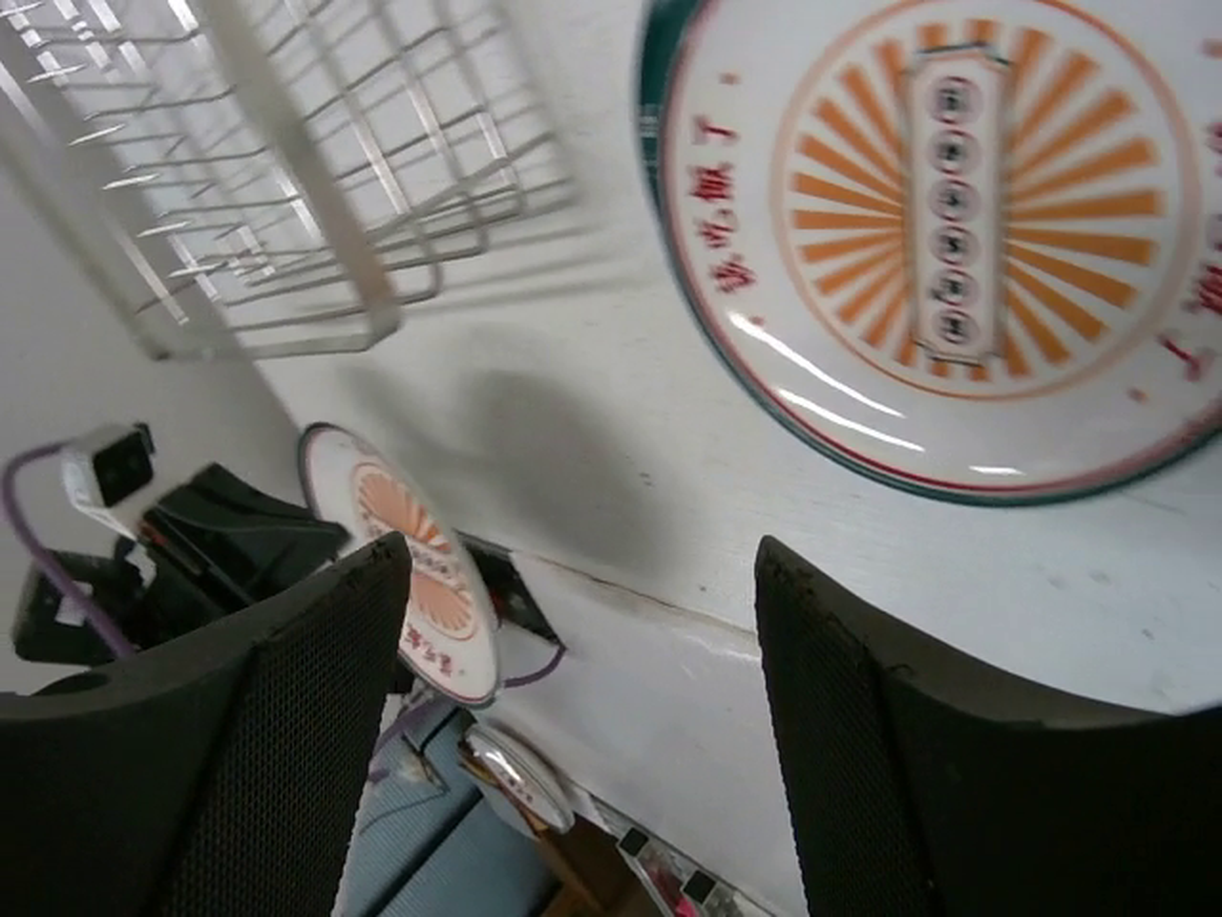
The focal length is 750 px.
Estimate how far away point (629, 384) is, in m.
0.374
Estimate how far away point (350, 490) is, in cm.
42.3
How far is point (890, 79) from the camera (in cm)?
19.5
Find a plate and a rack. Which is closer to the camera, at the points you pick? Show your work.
Plate: at (354, 488), depth ≈ 41.6 cm
Rack: at (176, 186), depth ≈ 60.8 cm
Depths: 41.6 < 60.8
Closer: plate
